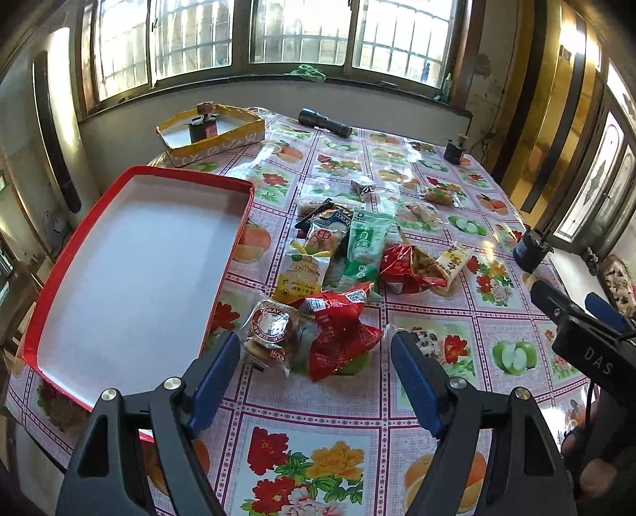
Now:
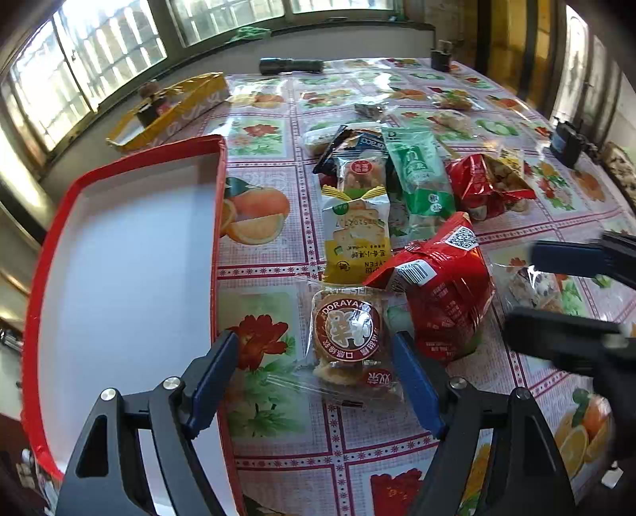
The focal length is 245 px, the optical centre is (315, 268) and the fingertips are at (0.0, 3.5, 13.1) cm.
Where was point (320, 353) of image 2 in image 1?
[250, 331]
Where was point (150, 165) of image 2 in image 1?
[194, 182]
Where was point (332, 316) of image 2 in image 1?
[265, 315]
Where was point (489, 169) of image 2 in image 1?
[414, 258]
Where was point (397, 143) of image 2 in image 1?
[360, 223]
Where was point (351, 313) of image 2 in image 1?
[275, 317]
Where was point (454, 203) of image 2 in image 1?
[376, 275]
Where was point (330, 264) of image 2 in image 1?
[278, 288]
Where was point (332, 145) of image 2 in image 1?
[315, 212]
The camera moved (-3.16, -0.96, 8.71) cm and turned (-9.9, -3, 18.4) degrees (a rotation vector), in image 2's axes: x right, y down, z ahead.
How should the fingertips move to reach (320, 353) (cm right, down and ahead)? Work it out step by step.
Same point in image 1: (250, 331)
Lens distortion: small
Corrected for the turn = (250, 331) rotated by (9.9, 3, -18.4) degrees = (281, 302)
Parallax in y = 302 - 353 = -51 px
Pixels from centre = 302 - 268 = 34 px
Depth = (focal length * move down - pixels from centre * move ahead) / parallax = (245 * (-0.96) - 34 * 8.71) / (-51) = (-235.2 - 296.14) / (-51) = -531.34 / (-51) = 10.4 cm
Right of the camera ≈ 0.2 cm
Down from the camera ≈ 3.8 cm
From the fingertips = (right, down, depth) - fingertips = (0.2, 3.8, 10.4) - (0.0, 3.5, 13.1) = (0.2, 0.3, -2.7) cm
Between the fingers? maybe
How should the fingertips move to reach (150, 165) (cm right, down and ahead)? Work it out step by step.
Same point in image 1: (194, 182)
Lens distortion: too large to triangulate
Depth ≈ 18.8 cm
Right of the camera ≈ -16.4 cm
Down from the camera ≈ -10.3 cm
From the fingertips = (right, down, depth) - fingertips = (-16.4, -10.3, 18.8) - (0.0, 3.5, 13.1) = (-16.4, -13.8, 5.7) cm
Between the fingers? no
